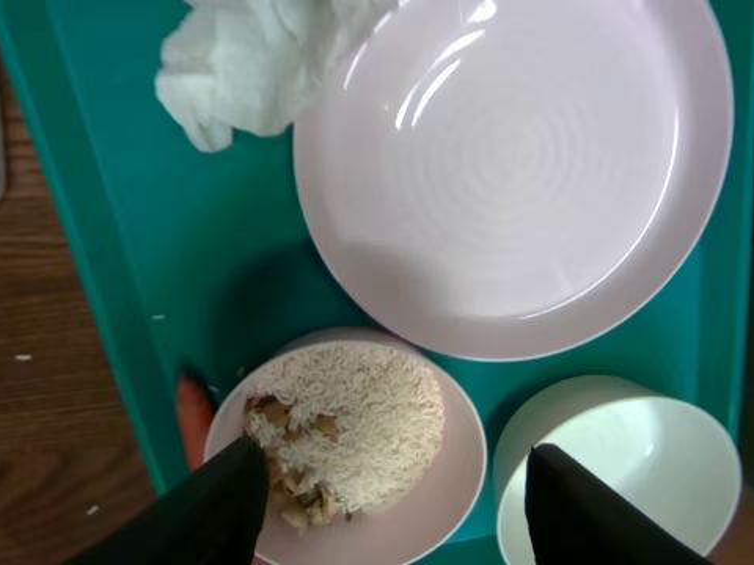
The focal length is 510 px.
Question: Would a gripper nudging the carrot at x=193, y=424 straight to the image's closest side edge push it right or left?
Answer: left

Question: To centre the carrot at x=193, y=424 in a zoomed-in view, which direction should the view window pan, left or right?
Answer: left

